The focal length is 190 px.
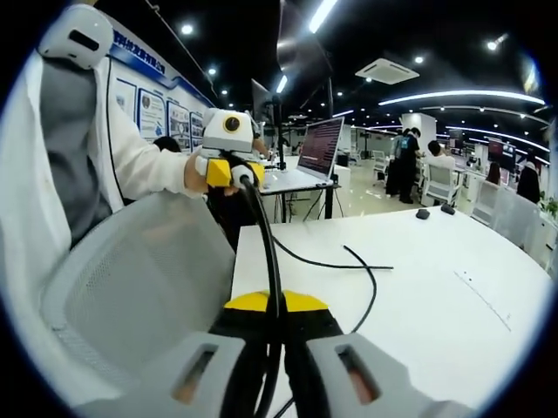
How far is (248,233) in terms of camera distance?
61.2 cm

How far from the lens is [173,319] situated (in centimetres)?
21.0

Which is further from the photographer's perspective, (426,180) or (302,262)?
(426,180)

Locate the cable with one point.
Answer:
(268,252)

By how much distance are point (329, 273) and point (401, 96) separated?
512.9 cm

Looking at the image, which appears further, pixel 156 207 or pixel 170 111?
pixel 170 111

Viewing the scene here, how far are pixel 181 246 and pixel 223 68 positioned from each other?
360.5 centimetres

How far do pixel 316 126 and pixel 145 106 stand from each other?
6.641 ft

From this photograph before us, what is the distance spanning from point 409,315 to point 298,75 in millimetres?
896

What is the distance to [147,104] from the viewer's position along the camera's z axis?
4.871ft

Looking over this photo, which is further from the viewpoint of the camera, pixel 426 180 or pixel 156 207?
pixel 426 180

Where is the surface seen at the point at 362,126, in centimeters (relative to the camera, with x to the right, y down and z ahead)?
(260.1, -261.8, 492.2)

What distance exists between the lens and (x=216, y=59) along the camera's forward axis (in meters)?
2.193

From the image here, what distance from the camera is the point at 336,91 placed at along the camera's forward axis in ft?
12.472

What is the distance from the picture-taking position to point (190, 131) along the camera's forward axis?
9.119ft

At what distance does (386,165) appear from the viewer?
359.2 centimetres

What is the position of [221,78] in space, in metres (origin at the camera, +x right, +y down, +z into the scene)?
(-1.190, -2.729, 2.967)

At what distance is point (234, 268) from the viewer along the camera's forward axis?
1.422 feet
